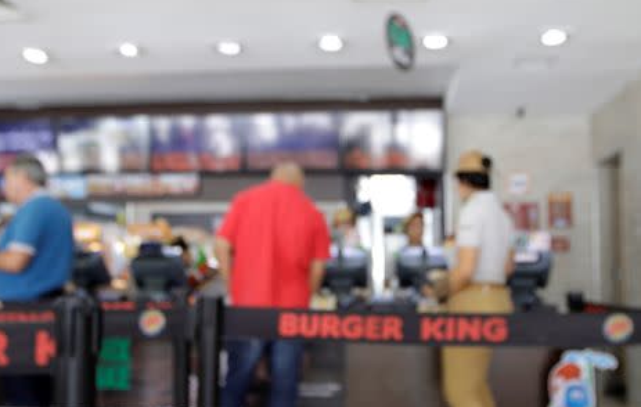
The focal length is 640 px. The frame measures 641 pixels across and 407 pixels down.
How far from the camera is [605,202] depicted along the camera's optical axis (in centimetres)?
582

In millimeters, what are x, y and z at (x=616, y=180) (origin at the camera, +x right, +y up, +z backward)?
(2706, 209, -5748)

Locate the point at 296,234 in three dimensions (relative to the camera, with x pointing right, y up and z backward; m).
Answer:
(-0.10, -0.13, -2.76)

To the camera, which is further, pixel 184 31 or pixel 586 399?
pixel 184 31

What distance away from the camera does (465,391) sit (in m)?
2.62

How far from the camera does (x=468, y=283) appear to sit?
2.69 metres

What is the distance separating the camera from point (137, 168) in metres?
6.16

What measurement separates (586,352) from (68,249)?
2553mm

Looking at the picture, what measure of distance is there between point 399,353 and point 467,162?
0.99 m

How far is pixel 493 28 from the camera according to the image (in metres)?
3.88

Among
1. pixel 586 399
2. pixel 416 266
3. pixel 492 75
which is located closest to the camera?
pixel 586 399

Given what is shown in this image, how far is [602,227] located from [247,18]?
3822 mm

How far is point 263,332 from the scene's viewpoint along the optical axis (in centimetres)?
226

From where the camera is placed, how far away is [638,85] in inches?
185

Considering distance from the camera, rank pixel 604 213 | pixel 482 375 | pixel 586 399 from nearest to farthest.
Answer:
pixel 482 375 < pixel 586 399 < pixel 604 213

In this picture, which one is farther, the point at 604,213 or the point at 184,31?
the point at 604,213

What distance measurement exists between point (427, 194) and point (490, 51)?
1867 mm

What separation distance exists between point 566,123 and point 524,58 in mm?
1943

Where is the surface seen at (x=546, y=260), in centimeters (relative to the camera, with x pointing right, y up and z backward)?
(133, -34, -375)

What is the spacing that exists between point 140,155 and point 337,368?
360 cm

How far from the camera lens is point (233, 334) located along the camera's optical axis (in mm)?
2258

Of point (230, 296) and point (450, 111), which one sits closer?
point (230, 296)

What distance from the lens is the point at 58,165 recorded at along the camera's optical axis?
6.30 m
